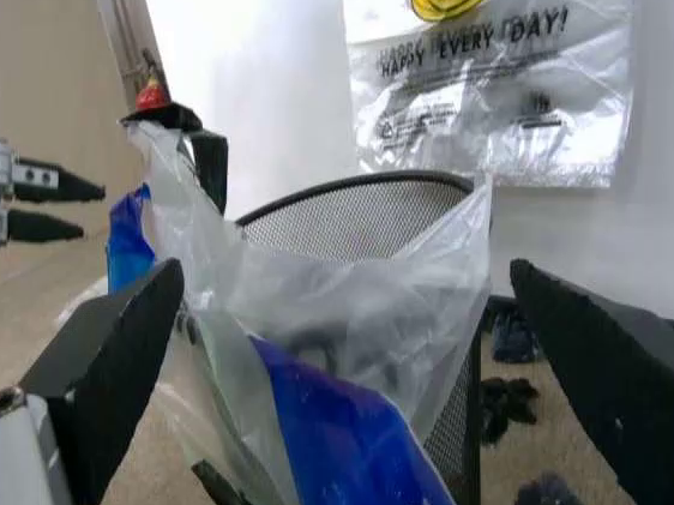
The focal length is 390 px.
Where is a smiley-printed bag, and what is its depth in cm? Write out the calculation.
Position in the image: (495, 74)
Edges: (351, 80), (630, 80)
Size in the image = 630 - 351 = 279 px
Physical size: about 31.9 cm
Distance from the camera = focal length * physical size / size in the image = 390 * 31.9 / 279 = 44.6 cm
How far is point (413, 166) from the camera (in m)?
0.515
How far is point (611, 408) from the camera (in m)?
0.084
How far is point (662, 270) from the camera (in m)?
0.438
